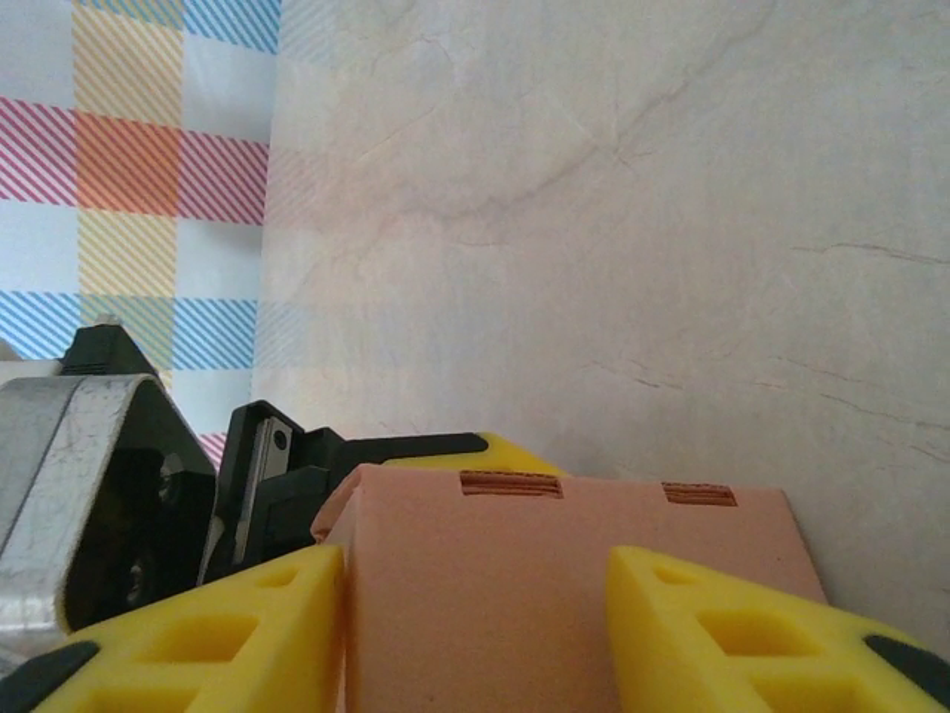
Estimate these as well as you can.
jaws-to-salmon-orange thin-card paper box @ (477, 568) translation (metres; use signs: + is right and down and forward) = [+0.000, +0.000, +0.002]
